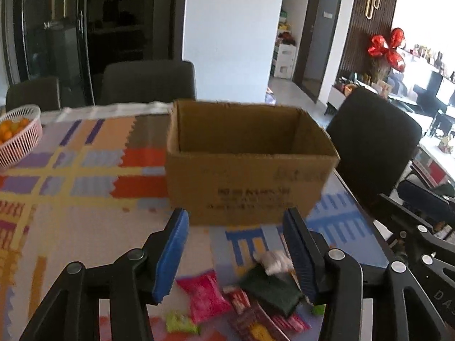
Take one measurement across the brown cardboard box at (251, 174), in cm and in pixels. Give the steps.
Real span ≈ 20.7 cm
Opposite edges: (249, 226), (254, 103)
Apparent span = √((254 − 249)² + (226 − 103)²) = 123 px
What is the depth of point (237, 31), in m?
1.229
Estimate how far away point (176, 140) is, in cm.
36.3
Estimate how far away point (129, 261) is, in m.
0.070
